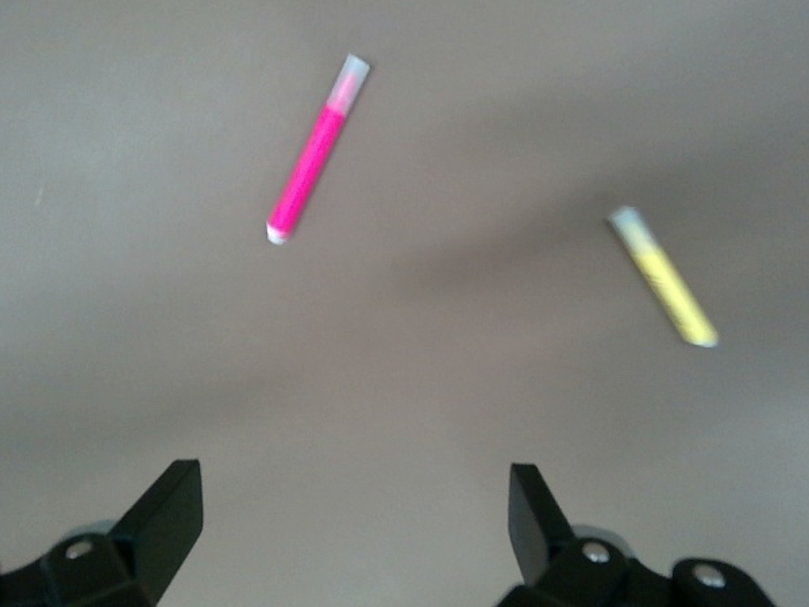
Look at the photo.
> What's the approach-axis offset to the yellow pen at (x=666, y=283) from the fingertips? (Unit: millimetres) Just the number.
234
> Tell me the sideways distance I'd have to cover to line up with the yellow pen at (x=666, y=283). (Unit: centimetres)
21.9 to the right
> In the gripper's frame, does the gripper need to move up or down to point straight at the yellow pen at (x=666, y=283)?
up
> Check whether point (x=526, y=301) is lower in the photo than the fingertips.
no
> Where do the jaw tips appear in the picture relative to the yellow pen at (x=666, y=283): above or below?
below
